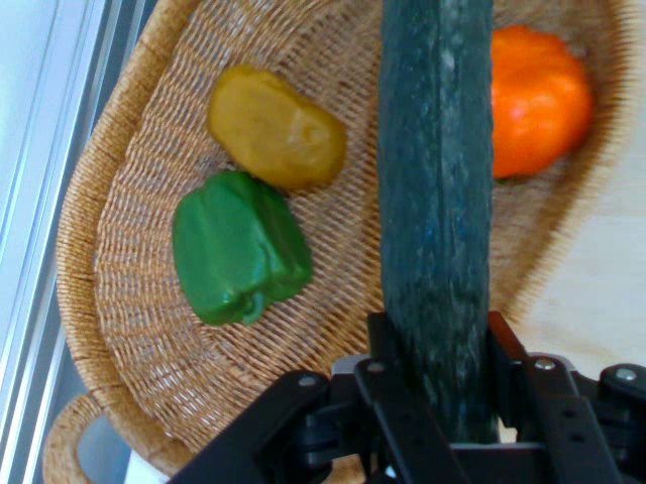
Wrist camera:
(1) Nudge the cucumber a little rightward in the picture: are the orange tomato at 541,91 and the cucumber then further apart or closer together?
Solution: Closer together
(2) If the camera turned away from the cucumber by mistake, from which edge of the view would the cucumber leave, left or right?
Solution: Right
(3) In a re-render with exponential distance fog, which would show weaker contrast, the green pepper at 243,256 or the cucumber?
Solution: The green pepper
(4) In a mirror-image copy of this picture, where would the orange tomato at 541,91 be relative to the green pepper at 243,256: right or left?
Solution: Left
